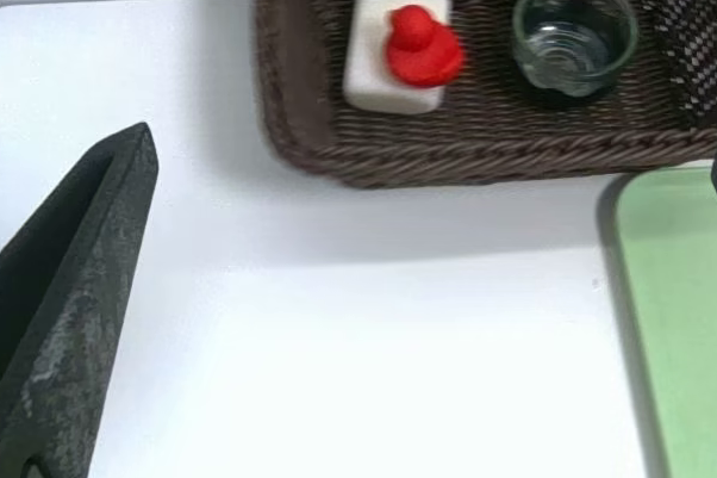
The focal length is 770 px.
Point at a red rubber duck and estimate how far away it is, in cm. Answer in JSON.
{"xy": [426, 59], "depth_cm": 45.3}
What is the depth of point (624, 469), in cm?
41.1
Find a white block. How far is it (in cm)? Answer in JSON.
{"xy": [379, 94], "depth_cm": 47.2}
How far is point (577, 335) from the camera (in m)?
0.445
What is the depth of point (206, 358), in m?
0.440
